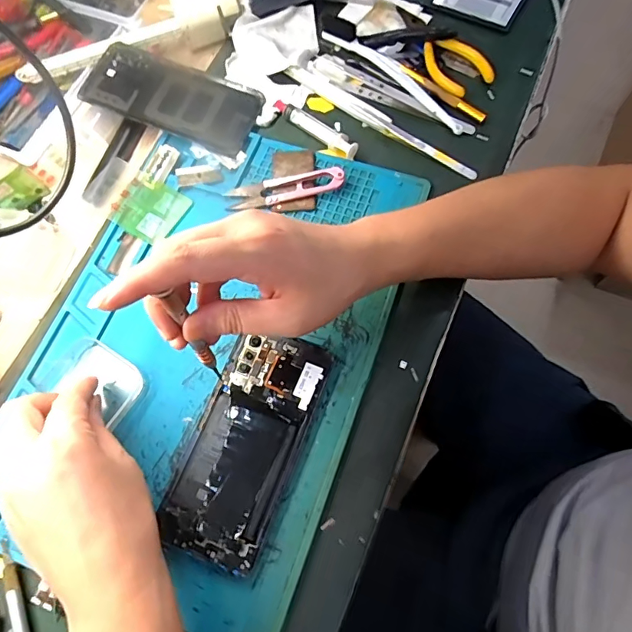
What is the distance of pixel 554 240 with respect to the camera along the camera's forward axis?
0.317m

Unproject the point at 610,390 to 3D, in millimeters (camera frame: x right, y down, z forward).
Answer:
(792, 199, 1229)

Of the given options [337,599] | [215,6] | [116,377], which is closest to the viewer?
[337,599]

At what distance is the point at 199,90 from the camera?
42.6cm

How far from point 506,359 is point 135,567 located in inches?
19.42

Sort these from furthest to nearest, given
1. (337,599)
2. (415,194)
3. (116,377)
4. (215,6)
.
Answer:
(215,6) → (415,194) → (116,377) → (337,599)

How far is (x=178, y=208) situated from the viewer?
1.298ft

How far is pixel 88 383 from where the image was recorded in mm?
311

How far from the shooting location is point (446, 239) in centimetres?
30.1

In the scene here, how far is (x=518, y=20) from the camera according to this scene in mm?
438

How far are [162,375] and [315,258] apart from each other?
0.170 meters

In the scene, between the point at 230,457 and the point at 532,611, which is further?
the point at 532,611

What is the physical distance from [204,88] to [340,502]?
14.93 inches

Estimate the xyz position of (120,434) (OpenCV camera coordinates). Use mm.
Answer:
(-144, 87, 335)

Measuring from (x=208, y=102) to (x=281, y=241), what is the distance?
256 mm

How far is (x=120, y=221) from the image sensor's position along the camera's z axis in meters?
0.394

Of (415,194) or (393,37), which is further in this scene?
(393,37)

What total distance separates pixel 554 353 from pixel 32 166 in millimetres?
1285

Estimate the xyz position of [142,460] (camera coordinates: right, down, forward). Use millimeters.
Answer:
(-125, 104, 327)

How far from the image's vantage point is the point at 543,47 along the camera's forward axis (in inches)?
16.95

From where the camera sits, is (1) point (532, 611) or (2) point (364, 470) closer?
(2) point (364, 470)

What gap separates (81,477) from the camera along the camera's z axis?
0.245 meters

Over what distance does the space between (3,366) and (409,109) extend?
41.0 cm
